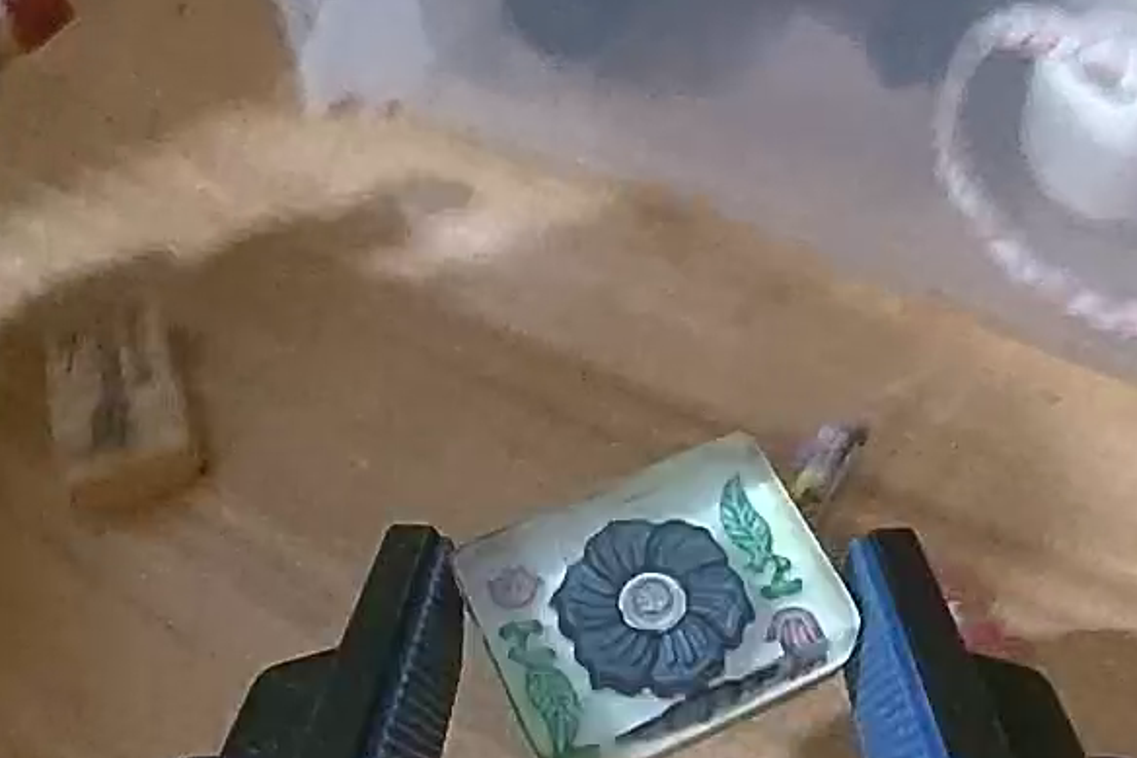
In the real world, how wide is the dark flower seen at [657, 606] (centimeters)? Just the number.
1.8
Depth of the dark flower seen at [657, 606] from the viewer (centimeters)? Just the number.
11.4
